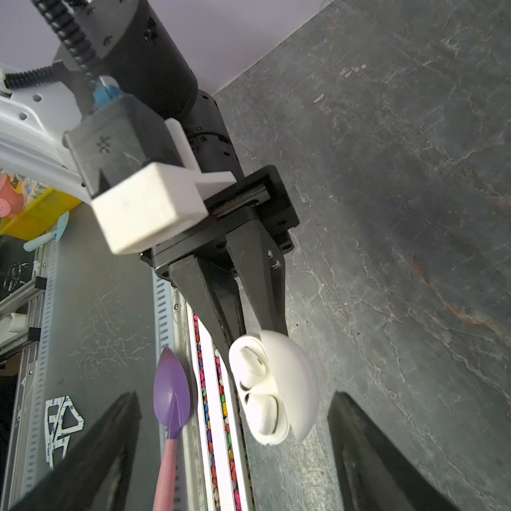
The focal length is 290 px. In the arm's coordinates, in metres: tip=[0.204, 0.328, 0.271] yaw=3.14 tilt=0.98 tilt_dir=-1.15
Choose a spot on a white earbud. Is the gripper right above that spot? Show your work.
White earbud: pixel (260, 405)
Spot straight below the gripper: (277, 399)
Gap right in the picture ≈ -0.011 m
Gap up in the picture ≈ -0.004 m
Picture right, in the arm's axes = (cos(yaw), sin(yaw)) = (cos(3.14), sin(3.14)) = (-1.000, 0.002)
Picture up, in the arm's axes = (-sin(yaw), cos(yaw)) = (-0.002, -1.000)
Move = gap right × picture right + gap up × picture up = -0.011 × (-1.000, 0.002) + (-0.004) × (-0.002, -1.000) = (0.011, 0.004) m
New position = tip + move = (0.204, 0.328) + (0.011, 0.004) = (0.215, 0.332) m
Length of the move = √(0.011² + 0.004²) = 0.012 m
Lined up (within 0.02 m)? 0.012 < 0.02, so yes
